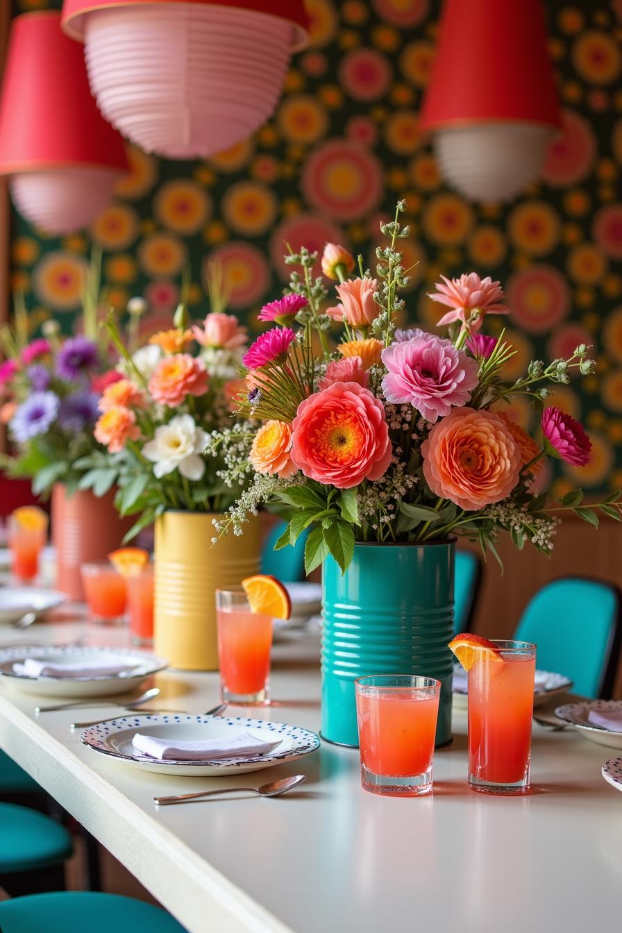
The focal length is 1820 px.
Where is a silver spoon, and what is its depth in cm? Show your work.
Location: (260, 791)
Opposite edges: (154, 800), (303, 780)
Size in pixels = √((303 − 154)² + (800 − 780)²) = 150 px
True size ≈ 13.6 cm
Distance from the camera = focal length × true size / size in pixels = 1820 × 13.6 / 150 = 165.0 cm
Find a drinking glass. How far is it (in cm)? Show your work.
Location: (502, 718)
Opposite edges: (496, 792), (505, 641)
Size in pixels = √((505 − 496)² + (792 − 641)²) = 151 px
True size ≈ 14.0 cm
Distance from the camera = focal length × true size / size in pixels = 1820 × 14.0 / 151 = 168.7 cm
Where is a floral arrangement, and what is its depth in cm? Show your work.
Location: (168, 417)
Opposite edges: (129, 539), (211, 312)
Size in pixels = √((211 − 129)² + (539 − 312)²) = 241 px
True size ≈ 29.9 cm
Distance from the camera = focal length × true size / size in pixels = 1820 × 29.9 / 241 = 225.8 cm
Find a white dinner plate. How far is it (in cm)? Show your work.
Location: (198, 732)
Opposite edges: (80, 737), (319, 745)
Size in pixels = √((319 − 80)² + (745 − 737)²) = 239 px
True size ≈ 23.2 cm
Distance from the camera = focal length × true size / size in pixels = 1820 × 23.2 / 239 = 176.7 cm
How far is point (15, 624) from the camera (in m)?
2.60
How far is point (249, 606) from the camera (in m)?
2.02
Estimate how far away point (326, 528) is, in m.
1.77
